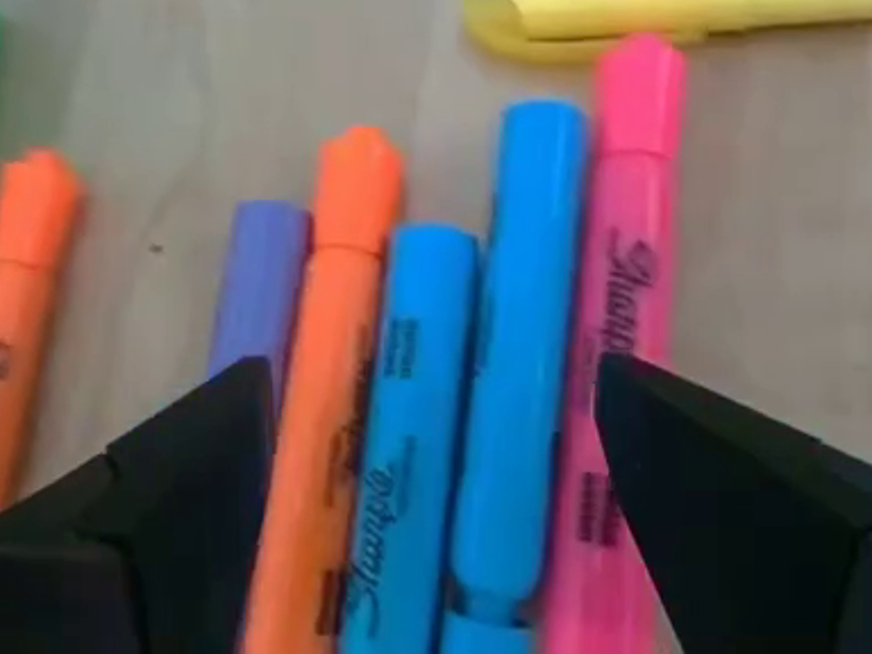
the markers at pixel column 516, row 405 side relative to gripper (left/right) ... Right
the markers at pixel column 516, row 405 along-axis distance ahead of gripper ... 0.7 in
